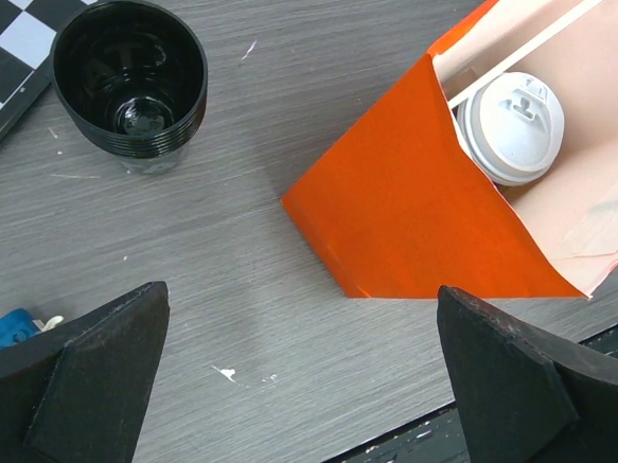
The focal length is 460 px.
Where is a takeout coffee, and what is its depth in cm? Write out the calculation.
Pixel: (509, 126)
Edges: (485, 85), (545, 172)
Span in the image = √((545 − 485)² + (172 − 85)²) = 106 px
True span ≈ 8.0 cm
Depth = focal length × true span / span in the image = 460 × 8.0 / 106 = 34.7 cm
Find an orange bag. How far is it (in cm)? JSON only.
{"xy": [411, 209], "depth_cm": 23.2}
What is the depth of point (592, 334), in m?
0.480
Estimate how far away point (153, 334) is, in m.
0.135
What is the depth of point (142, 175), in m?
0.386
